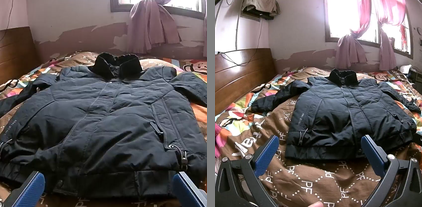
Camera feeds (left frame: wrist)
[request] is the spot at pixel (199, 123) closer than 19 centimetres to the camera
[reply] No.
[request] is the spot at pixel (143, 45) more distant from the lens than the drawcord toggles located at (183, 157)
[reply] Yes.
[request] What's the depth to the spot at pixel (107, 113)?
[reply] 41.6 centimetres.
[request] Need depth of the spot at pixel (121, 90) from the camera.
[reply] 55.1 centimetres.
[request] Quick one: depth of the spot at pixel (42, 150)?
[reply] 31.4 centimetres.
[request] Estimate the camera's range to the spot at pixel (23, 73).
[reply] 131.0 centimetres.
